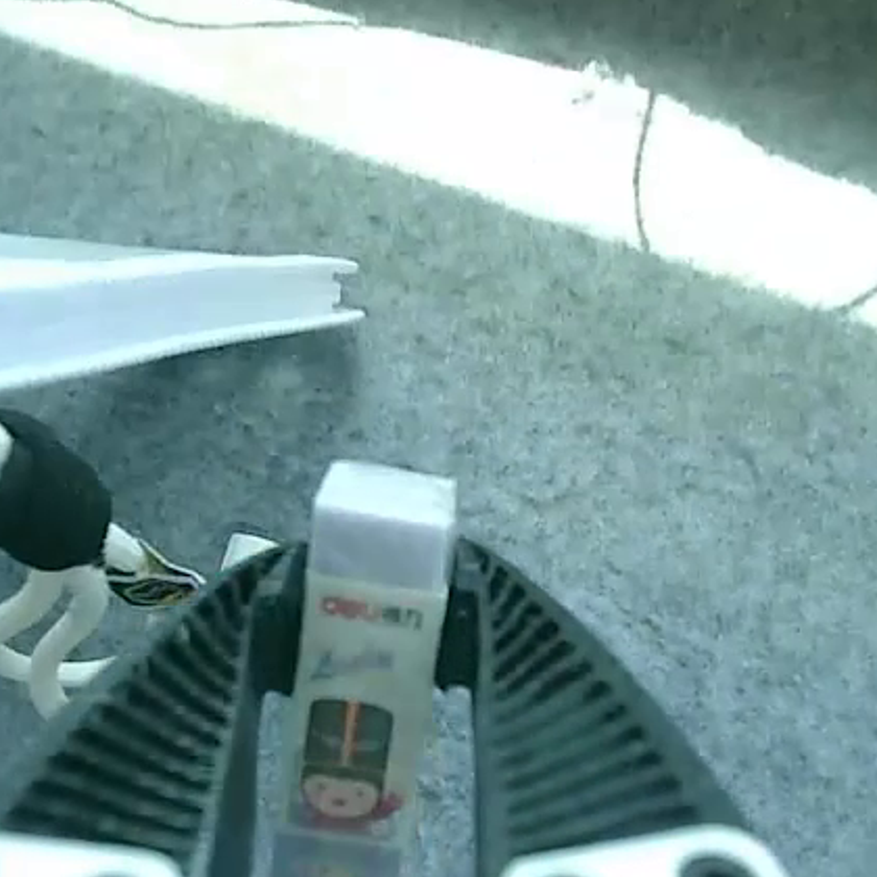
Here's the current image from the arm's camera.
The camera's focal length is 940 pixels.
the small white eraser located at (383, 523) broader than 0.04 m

no

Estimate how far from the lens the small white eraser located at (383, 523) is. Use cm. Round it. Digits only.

12

